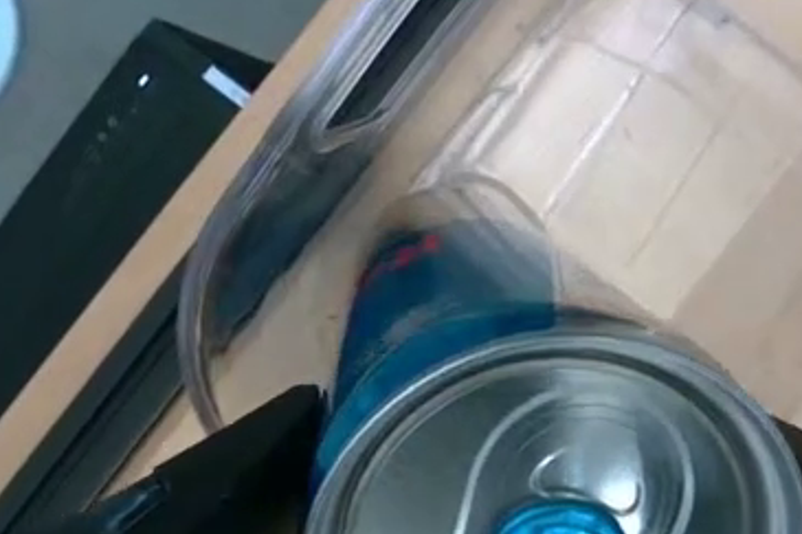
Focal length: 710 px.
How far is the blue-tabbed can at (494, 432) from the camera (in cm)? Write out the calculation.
Real span ~ 4.6 cm
Opposite edges: (326, 432), (776, 432)
Span in pixels = 776 - 326 = 450 px
Depth = focal length * real span / span in pixels = 710 * 4.6 / 450 = 7.3 cm
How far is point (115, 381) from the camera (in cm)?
19.9
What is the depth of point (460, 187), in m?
0.21
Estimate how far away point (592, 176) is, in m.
0.21
